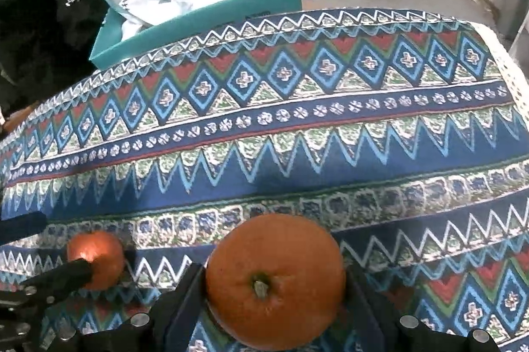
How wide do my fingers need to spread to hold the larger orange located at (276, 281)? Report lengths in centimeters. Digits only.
5.8

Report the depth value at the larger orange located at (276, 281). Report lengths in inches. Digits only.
3.7

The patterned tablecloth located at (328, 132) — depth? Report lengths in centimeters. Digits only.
18.4

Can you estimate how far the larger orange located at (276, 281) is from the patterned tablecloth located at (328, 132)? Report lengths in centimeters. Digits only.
12.7

